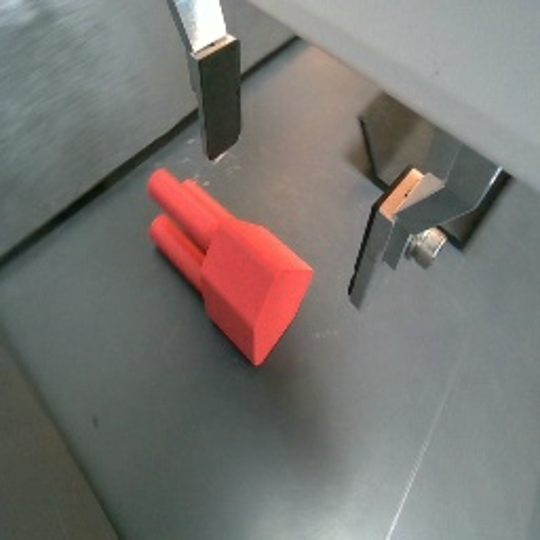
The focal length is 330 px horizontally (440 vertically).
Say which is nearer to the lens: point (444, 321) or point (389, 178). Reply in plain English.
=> Point (444, 321) is the nearer one.
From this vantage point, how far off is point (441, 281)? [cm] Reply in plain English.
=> About 23.5 centimetres from the camera.
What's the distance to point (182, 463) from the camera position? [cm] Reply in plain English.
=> Around 17.3 centimetres.
